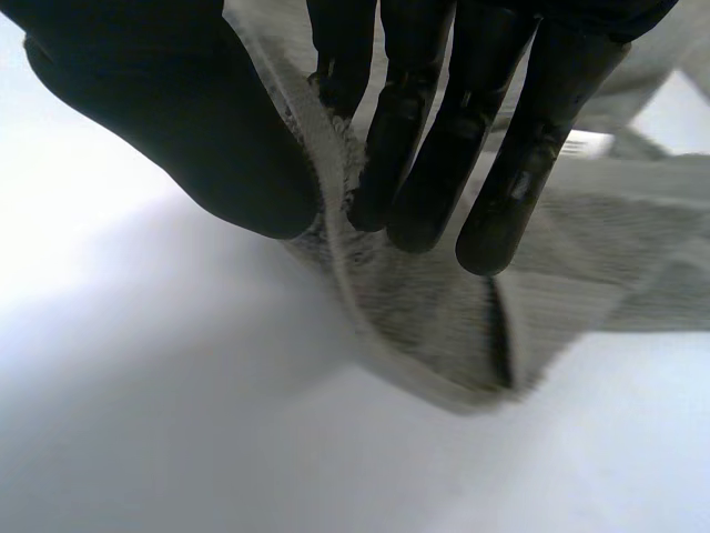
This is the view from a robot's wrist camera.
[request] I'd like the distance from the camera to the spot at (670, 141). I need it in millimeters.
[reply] 443 mm.
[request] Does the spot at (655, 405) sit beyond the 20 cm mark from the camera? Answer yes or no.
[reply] Yes.
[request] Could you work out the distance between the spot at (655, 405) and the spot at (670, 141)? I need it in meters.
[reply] 0.292 m.
